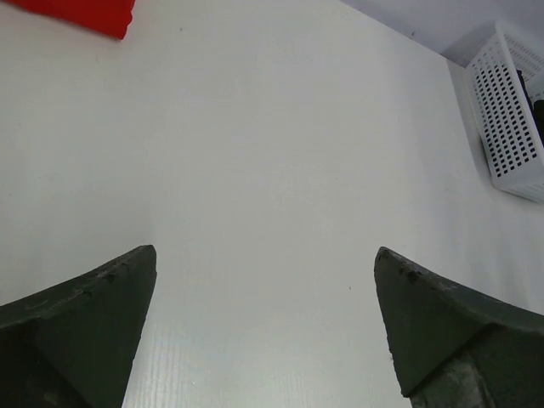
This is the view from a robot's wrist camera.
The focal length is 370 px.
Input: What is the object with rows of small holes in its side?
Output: It is a plastic basket.
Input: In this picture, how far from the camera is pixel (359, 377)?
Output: Approximately 0.384 m.
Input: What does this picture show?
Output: A mostly bare white tabletop seen between two dark gripper fingers, with part of a red item at the top left and a white perforated basket at the right.
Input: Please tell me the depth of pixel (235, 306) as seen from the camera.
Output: Looks like 0.345 m.
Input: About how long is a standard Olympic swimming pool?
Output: 50 metres
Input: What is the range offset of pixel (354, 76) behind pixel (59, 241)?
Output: Just about 0.288 m.
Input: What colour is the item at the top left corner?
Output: Red
